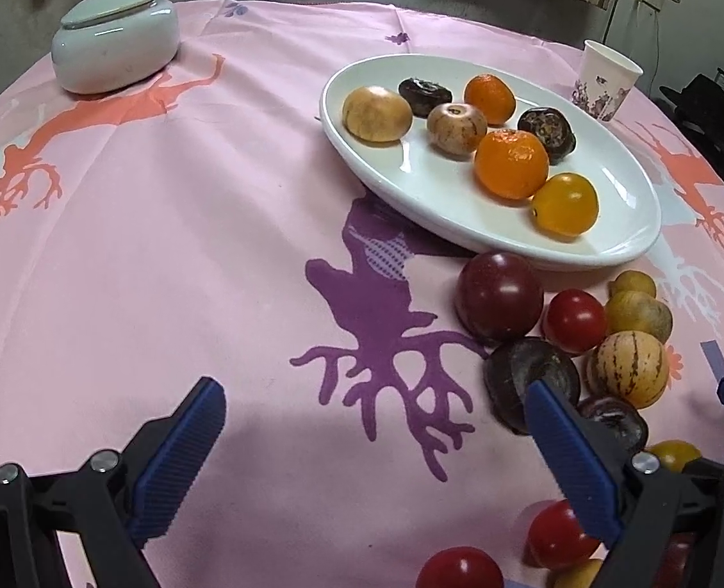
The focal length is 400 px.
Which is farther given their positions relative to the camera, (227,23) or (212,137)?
(227,23)

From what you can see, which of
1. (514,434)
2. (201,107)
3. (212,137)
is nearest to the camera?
(514,434)

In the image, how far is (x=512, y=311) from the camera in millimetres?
155

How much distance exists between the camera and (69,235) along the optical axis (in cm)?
17.5

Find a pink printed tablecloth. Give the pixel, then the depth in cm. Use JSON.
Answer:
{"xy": [131, 261], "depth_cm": 17.3}

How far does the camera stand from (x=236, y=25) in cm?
36.1

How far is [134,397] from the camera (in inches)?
5.40

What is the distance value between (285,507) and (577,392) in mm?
124

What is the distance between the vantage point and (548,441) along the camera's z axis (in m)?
0.094

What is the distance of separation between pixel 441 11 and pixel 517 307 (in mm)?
1003

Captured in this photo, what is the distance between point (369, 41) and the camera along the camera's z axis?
368 mm

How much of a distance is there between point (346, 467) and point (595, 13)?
126.7 centimetres

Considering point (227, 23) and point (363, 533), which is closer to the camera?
point (363, 533)

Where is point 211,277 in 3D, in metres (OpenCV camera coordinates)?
(-0.071, -0.007, 0.176)

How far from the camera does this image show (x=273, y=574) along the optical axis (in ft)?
0.359

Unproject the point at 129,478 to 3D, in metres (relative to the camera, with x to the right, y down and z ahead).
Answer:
(-0.050, 0.041, 0.068)

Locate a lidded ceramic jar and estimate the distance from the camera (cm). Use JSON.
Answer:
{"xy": [116, 38], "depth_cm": 23.7}

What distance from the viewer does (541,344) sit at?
152 mm

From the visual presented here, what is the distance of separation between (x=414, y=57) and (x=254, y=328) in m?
0.278
